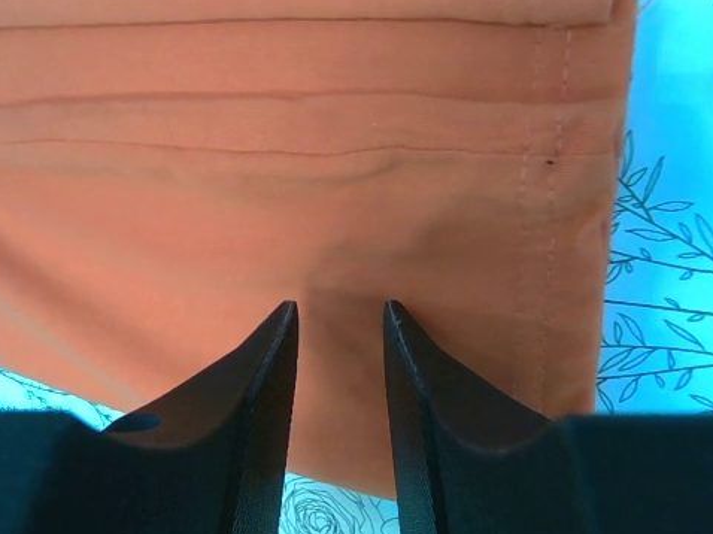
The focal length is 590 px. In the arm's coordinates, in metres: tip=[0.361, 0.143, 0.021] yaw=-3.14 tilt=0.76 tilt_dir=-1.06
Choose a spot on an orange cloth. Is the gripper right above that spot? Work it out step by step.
Orange cloth: at (173, 106)
Where the gripper would land: (352, 305)
Error right in the image ≈ -0.052 m
Error up in the image ≈ 0.051 m
Image right, in the arm's axes = (cos(yaw), sin(yaw)) = (cos(-3.14), sin(-3.14)) = (-1.000, -0.002)
Image up, in the arm's axes = (-sin(yaw), cos(yaw)) = (0.002, -1.000)
Move = error right × image right + error up × image up = -0.052 × (-1.000, -0.002) + 0.051 × (0.002, -1.000) = (0.052, -0.051) m
Target = tip + move = (0.361, 0.143) + (0.052, -0.051) = (0.413, 0.092) m
Length of the move = √(0.052² + (-0.051)²) = 0.073 m
Lined up (within 0.02 m)? 0.073 ≥ 0.02, so no
